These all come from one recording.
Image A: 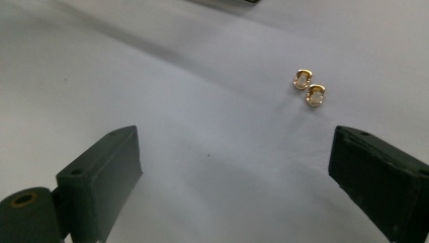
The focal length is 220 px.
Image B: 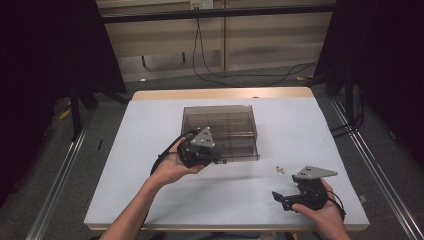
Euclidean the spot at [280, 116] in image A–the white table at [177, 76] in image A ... 7.7 cm.
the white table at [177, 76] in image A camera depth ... 15.9 cm.
